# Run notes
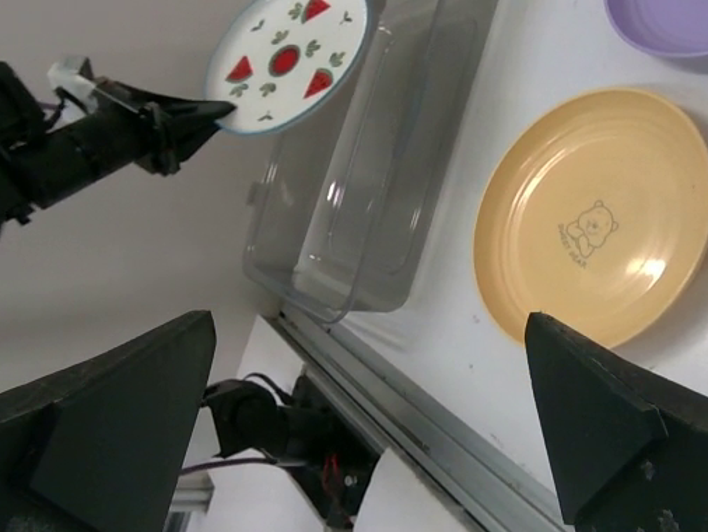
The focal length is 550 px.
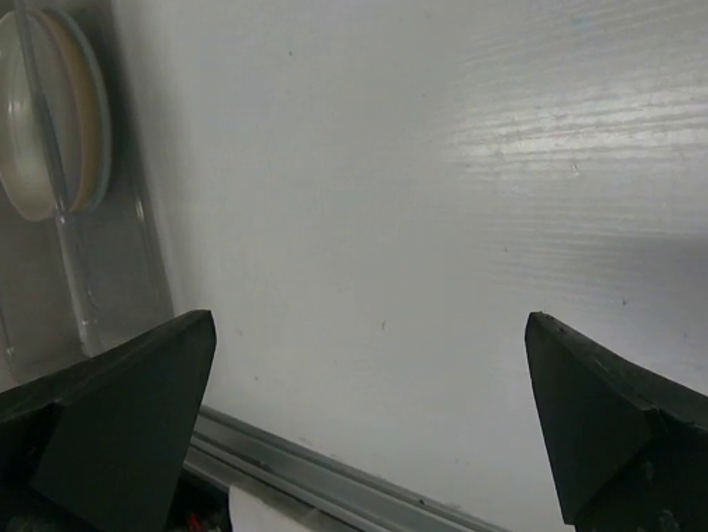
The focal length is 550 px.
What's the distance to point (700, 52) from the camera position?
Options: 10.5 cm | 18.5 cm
18.5 cm
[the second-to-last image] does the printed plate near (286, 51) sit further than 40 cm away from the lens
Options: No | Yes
Yes
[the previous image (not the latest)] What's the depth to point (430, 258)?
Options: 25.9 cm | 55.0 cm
55.0 cm
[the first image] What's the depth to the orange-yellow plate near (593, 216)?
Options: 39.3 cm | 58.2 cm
39.3 cm
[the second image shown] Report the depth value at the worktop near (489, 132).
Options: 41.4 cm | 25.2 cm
25.2 cm
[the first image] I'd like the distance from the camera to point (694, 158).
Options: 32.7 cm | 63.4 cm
32.7 cm
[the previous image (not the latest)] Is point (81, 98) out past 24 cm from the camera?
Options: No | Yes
Yes
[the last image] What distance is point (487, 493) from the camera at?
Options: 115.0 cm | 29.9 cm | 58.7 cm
29.9 cm
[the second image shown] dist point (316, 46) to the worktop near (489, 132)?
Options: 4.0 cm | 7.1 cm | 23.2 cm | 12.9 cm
12.9 cm
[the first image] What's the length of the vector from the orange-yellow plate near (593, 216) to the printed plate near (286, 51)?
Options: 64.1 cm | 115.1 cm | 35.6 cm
35.6 cm
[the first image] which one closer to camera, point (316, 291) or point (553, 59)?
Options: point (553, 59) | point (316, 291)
point (553, 59)
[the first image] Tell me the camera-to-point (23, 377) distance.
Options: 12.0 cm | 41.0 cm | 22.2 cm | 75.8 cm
75.8 cm
